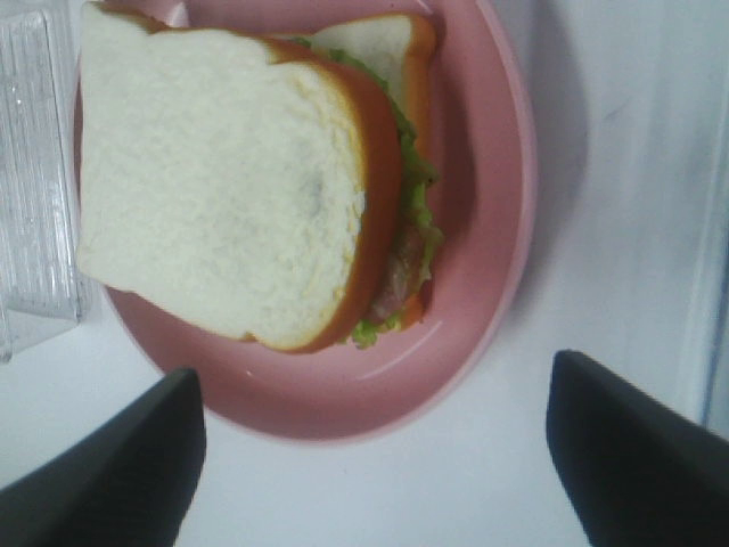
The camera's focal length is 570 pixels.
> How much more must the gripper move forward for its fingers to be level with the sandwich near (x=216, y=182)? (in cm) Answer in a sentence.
Along the tool axis, the sandwich near (x=216, y=182) sits beyond the tool tip by 8.2 centimetres.
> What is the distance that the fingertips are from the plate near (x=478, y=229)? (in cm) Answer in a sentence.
The separation between the fingertips and the plate near (x=478, y=229) measures 9.5 centimetres.
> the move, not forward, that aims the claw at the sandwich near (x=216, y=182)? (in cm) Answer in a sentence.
The lateral and vertical move bringing the gripper in line with the sandwich near (x=216, y=182) is 4.7 centimetres left and 2.7 centimetres up.
